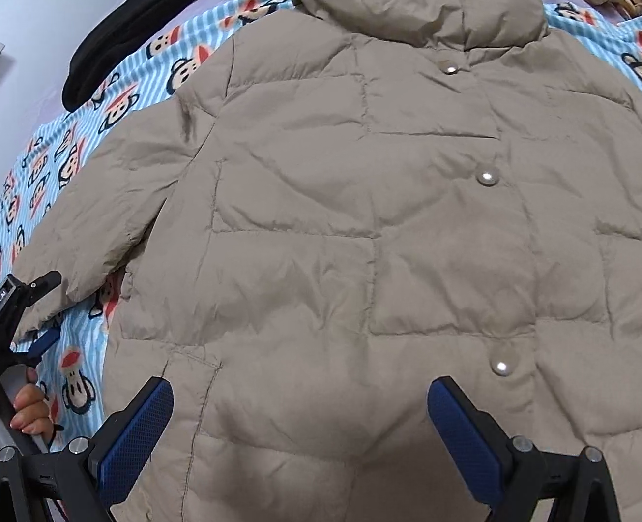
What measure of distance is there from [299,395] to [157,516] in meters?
0.170

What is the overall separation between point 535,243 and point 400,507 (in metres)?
0.149

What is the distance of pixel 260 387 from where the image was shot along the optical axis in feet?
0.463

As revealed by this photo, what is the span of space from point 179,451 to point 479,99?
31.1cm

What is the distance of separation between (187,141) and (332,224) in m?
0.135

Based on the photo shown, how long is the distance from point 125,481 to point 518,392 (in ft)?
0.540

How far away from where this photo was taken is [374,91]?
0.186 metres

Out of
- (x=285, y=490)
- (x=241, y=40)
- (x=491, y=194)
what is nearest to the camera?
(x=285, y=490)

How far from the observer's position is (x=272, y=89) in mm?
202

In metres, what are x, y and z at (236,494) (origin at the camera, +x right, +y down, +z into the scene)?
(-0.046, 0.131, 0.127)

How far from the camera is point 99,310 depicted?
0.233 m

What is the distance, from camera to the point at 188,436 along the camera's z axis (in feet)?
0.483

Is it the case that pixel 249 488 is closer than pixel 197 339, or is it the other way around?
pixel 249 488

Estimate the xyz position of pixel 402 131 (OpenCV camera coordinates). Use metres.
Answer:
(0.052, -0.082, 0.174)

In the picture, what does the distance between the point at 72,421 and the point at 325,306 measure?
334 millimetres

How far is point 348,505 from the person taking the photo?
0.366ft

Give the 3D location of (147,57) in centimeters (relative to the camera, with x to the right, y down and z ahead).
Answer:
(-24.6, -31.4, 31.7)

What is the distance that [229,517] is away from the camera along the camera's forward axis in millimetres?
122

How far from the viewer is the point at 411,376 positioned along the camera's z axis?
0.125 m

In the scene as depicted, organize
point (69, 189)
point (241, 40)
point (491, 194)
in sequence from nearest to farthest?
point (491, 194) < point (241, 40) < point (69, 189)

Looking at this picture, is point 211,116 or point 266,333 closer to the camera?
point 266,333

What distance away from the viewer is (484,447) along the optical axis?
0.062m
